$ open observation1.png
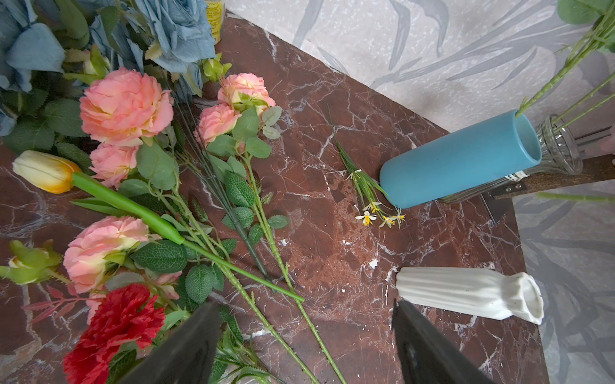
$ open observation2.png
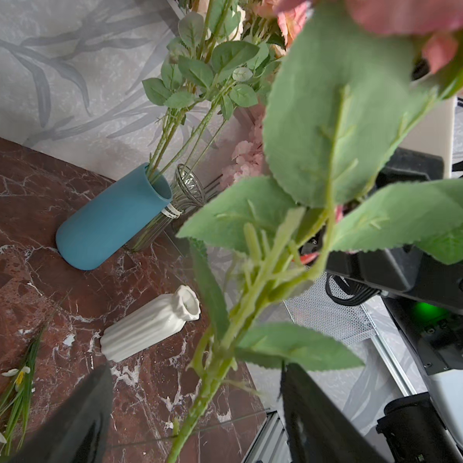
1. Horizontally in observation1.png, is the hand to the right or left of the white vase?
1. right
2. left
2
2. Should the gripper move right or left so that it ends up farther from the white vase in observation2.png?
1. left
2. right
2
